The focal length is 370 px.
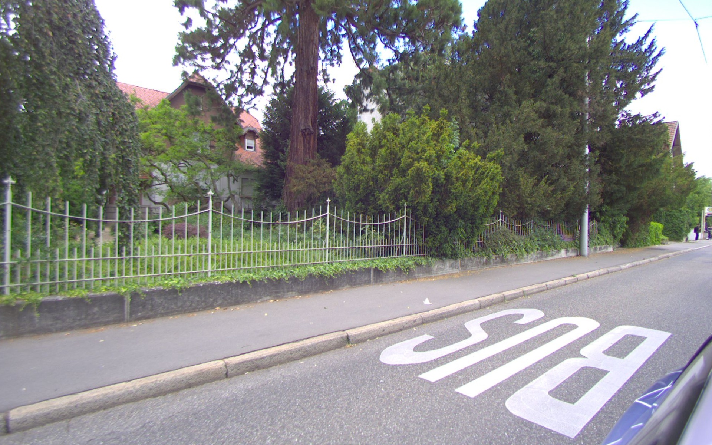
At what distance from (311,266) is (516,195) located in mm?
7876

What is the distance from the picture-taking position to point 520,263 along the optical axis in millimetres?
11611

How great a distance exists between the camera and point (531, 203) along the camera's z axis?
11.9 m

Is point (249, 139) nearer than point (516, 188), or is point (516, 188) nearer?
point (516, 188)

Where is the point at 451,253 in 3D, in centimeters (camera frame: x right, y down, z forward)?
(262, 87, 959)

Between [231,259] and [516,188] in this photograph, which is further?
[516,188]

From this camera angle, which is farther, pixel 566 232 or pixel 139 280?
pixel 566 232

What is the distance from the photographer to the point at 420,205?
8544 mm

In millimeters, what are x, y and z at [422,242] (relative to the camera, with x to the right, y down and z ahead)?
(1741, 560, 8932)

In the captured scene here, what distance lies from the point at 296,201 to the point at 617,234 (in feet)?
54.3

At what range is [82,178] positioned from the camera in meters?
5.76

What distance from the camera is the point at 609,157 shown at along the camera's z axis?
1860 cm

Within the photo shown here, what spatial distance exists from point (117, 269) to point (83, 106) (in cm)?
248

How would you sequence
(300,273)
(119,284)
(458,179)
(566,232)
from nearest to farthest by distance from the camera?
(119,284) → (300,273) → (458,179) → (566,232)

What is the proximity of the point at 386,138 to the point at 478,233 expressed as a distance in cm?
391

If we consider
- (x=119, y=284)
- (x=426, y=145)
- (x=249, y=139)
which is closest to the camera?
(x=119, y=284)

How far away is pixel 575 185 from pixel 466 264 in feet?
21.7

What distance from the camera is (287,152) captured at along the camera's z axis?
1929 centimetres

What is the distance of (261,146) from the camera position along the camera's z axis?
88.5 feet

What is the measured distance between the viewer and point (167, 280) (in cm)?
517

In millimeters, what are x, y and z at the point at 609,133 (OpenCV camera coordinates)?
(10741, -3390, 15302)

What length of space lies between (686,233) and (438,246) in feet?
117

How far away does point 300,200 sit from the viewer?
1851 cm
